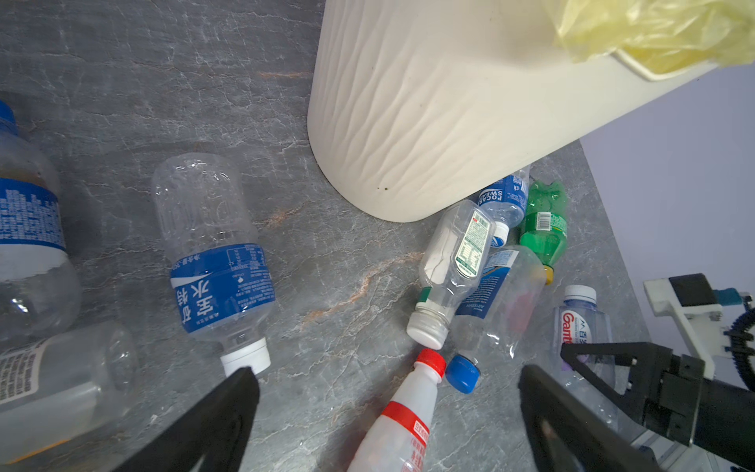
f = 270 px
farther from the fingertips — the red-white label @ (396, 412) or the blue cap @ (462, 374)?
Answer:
the blue cap
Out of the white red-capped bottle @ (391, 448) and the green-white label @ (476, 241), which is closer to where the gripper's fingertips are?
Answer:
the white red-capped bottle
